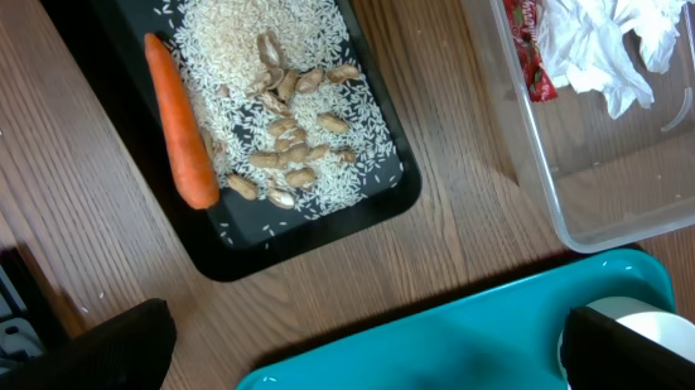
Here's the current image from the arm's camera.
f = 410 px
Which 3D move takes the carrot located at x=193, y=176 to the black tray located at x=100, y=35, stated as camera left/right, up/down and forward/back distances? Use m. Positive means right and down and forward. -0.066, -0.103, -0.010
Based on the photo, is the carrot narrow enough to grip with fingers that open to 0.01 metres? No
